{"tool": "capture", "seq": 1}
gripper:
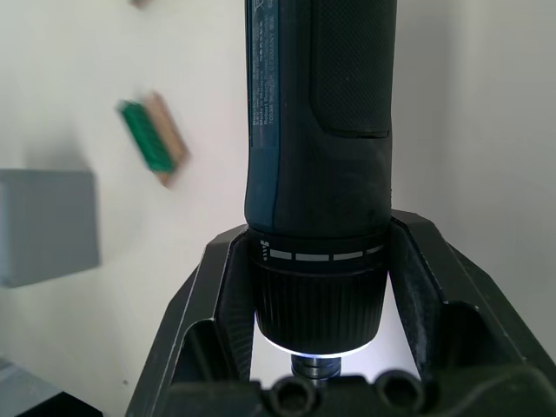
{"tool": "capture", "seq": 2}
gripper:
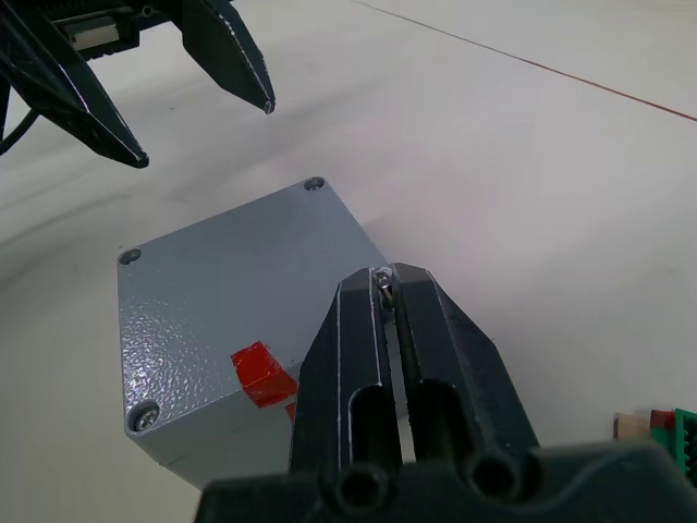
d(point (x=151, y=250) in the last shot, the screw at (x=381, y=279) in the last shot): 7.5 cm
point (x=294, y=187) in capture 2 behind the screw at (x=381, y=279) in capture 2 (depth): 4.5 cm
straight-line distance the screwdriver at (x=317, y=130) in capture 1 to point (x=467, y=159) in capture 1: 7.7 cm
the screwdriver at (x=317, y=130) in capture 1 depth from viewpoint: 7.3 cm
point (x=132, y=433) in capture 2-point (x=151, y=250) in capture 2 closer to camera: point (x=132, y=433) in capture 2
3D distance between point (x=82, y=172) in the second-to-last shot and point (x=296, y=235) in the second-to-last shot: 19.3 cm
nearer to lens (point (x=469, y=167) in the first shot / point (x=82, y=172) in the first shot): point (x=469, y=167) in the first shot
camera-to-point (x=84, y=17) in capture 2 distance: 14.4 cm
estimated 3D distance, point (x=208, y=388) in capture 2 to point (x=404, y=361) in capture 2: 4.9 cm
